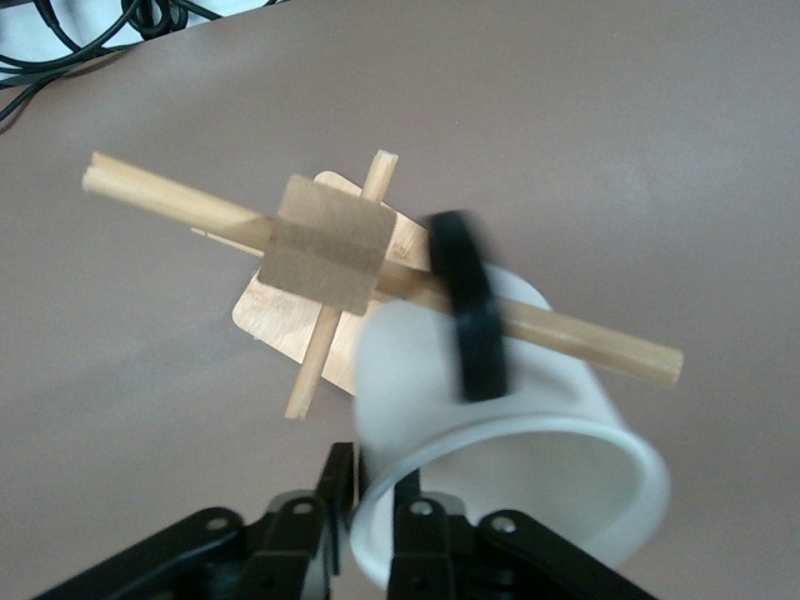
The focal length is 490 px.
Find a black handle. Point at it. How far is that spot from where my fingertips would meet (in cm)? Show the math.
Where the fingertips would meet: at (373, 488), depth ≈ 16.4 cm
Black handle: at (470, 308), depth ≈ 11.6 cm
Ahead = object depth - fingertip depth = 11.6 - 16.4 = -4.8 cm
Right of the fingertips ≈ 2.6 cm
Down from the fingertips ≈ -6.2 cm
Distance = √(ahead² + right² + down²) = √((-4.8)² + 2.6² + (-6.2)²) = 8.3 cm
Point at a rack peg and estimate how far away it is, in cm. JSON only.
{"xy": [588, 338], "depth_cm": 11.9}
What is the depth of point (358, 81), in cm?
44.4
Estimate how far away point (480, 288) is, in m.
0.12
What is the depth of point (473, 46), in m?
0.45
